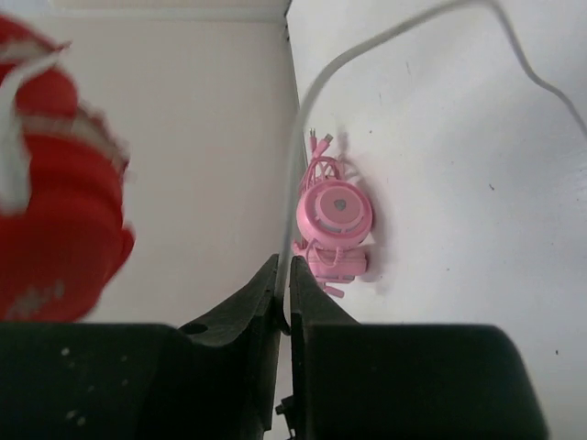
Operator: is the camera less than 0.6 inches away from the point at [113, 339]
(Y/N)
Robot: N
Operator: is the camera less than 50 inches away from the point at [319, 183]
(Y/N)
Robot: Y
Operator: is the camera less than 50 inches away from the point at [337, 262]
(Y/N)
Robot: Y
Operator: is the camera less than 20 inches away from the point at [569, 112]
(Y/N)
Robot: Y
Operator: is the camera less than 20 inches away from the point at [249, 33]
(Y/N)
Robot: N
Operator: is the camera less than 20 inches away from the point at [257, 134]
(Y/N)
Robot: N
